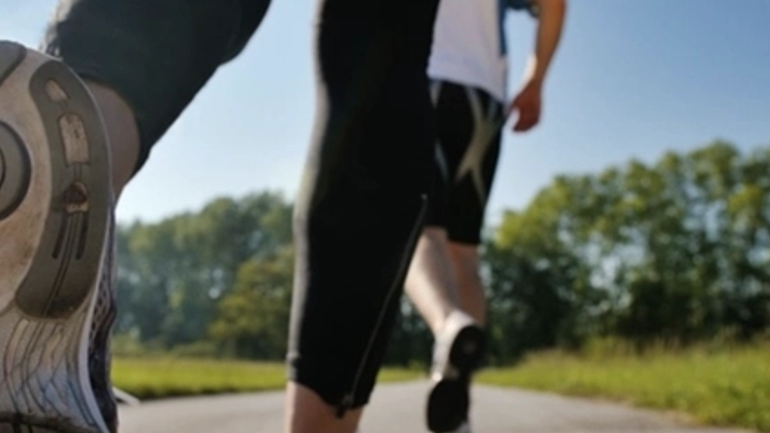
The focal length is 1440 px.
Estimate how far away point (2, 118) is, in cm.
168.9
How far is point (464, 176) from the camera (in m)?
4.279
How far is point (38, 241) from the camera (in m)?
1.697
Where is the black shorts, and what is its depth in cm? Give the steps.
Position in the image: (464, 158)
Endpoints: (459, 241), (468, 86)
Apparent span = √((468 − 459)² + (241 − 86)²) = 155 px
True span ≈ 46.2 cm
Depth = focal length × true span / apparent span = 1440 × 46.2 / 155 = 429.2 cm
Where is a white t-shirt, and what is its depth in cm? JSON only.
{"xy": [479, 15], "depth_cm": 436.2}
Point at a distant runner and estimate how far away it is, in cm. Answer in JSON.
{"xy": [471, 156], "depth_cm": 429.3}
